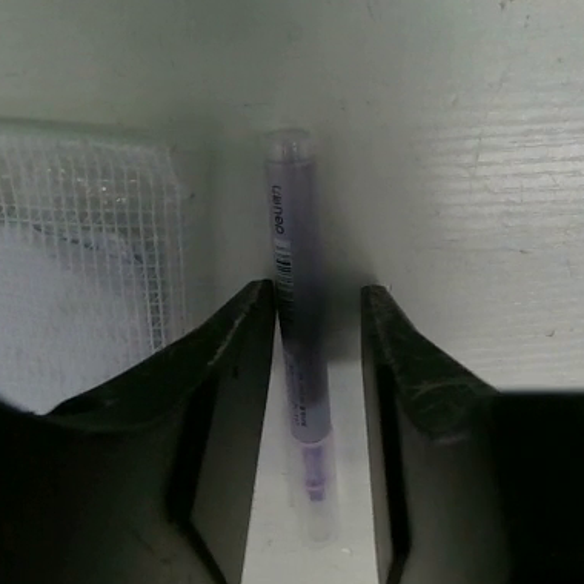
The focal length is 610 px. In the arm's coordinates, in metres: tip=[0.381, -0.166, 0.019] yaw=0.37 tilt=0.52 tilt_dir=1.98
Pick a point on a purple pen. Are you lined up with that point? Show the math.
Purple pen: pixel (288, 209)
Going straight down, the gripper lands at: (315, 298)
Gap right in the image ≈ -0.006 m
Gap up in the image ≈ 0.024 m
Image right, in the arm's axes = (cos(yaw), sin(yaw)) = (cos(0.37), sin(0.37)) = (0.932, 0.362)
Image up, in the arm's axes = (-sin(yaw), cos(yaw)) = (-0.362, 0.932)
Move = gap right × image right + gap up × image up = -0.006 × (0.932, 0.362) + 0.024 × (-0.362, 0.932) = (-0.014, 0.020) m
Target = tip + move = (0.381, -0.166) + (-0.014, 0.020) = (0.367, -0.146) m
Distance to move = √((-0.014)² + 0.020²) = 0.024 m
Lined up (within 0.02 m)? 0.024 ≥ 0.02, so no
